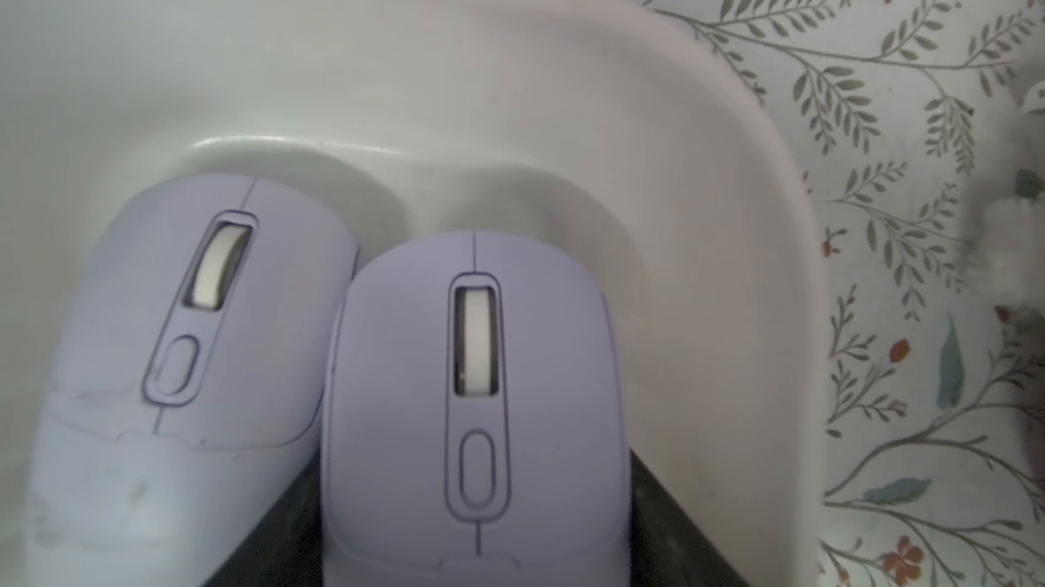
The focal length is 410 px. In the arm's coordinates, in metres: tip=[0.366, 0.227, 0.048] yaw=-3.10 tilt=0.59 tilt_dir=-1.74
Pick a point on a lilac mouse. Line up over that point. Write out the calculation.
Lilac mouse: at (466, 384)
Going straight down, the gripper lands at: (479, 470)
Error right in the image ~ -0.006 m
Error up in the image ~ 0.022 m
Image right, in the arm's axes = (cos(yaw), sin(yaw)) = (cos(-3.10), sin(-3.10)) = (-0.999, -0.042)
Image up, in the arm's axes = (-sin(yaw), cos(yaw)) = (0.042, -0.999)
Move = error right * image right + error up * image up = -0.006 * (-0.999, -0.042) + 0.022 * (0.042, -0.999) = (0.007, -0.022) m
Goal = tip + move = (0.366, 0.227) + (0.007, -0.022) = (0.373, 0.205) m
Length of the move = sqrt(0.007**2 + (-0.022)**2) = 0.023 m
Lined up before moving (within 0.02 m)? 0.023 >= 0.02, so no
